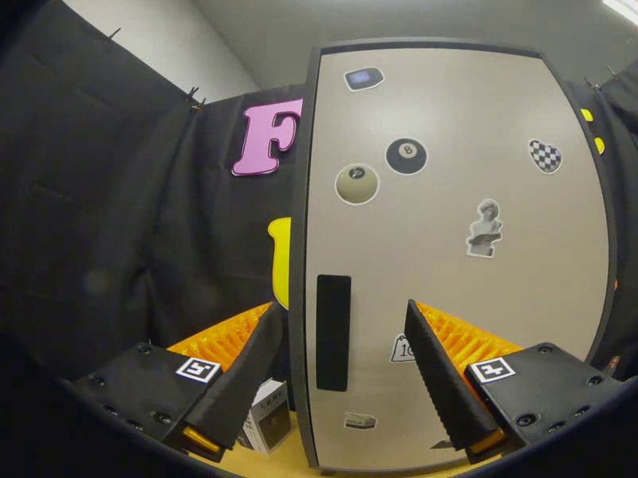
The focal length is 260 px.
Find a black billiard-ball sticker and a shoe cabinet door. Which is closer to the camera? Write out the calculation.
Black billiard-ball sticker: pixel (406, 157), depth ≈ 23.3 cm
Shoe cabinet door: pixel (455, 254), depth ≈ 20.1 cm
Depths: 20.1 < 23.3
Closer to the camera: shoe cabinet door
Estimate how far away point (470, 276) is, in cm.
19.3
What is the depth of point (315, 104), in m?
0.269
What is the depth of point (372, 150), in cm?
24.0
